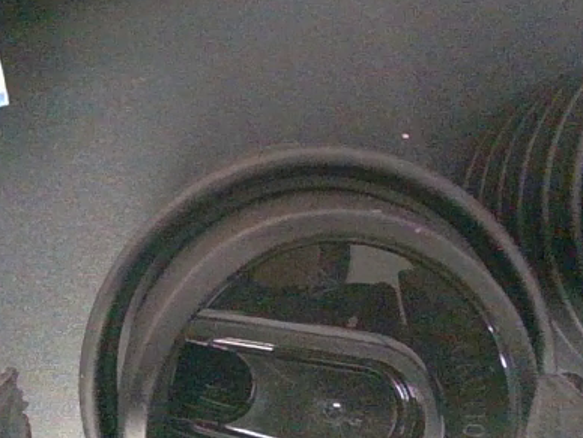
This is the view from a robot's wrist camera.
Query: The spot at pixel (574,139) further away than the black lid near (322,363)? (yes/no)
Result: Yes
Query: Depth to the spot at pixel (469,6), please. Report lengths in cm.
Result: About 18 centimeters from the camera.
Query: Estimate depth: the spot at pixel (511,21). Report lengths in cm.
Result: Approximately 18 centimeters.
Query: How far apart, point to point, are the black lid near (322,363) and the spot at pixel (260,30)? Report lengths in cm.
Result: Looks like 11 centimeters.
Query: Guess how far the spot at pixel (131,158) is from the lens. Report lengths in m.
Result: 0.17 meters, roughly.
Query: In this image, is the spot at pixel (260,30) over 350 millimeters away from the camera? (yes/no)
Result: No
